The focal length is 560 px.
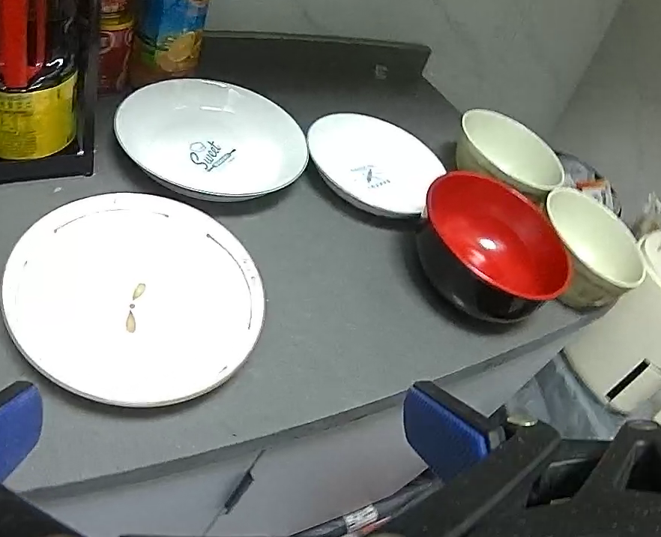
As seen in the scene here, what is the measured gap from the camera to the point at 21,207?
1.445 ft

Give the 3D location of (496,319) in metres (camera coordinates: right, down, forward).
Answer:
(0.157, 0.048, 0.509)

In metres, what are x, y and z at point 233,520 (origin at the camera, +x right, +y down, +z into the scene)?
(-0.102, 0.289, 0.587)

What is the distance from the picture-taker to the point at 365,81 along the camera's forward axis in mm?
807

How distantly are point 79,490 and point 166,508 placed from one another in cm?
15.7

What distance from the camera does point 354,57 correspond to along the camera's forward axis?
80.5cm

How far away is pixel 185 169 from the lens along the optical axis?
539 millimetres

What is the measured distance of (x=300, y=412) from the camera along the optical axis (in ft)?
1.344

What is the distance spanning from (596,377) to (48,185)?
86.7 centimetres

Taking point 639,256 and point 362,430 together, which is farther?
point 639,256

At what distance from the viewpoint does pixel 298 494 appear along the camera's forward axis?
23.93 inches

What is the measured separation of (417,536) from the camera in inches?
2.65

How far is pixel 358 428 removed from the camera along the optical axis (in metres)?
0.511

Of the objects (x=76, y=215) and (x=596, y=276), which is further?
(x=596, y=276)

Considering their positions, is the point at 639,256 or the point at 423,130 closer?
the point at 639,256

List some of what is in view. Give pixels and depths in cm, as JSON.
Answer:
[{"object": "flat plate", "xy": [132, 297], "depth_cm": 41.8}, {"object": "red bowl", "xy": [494, 252], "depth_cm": 58.4}]

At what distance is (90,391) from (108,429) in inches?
1.38

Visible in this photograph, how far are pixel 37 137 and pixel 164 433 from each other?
0.925 feet
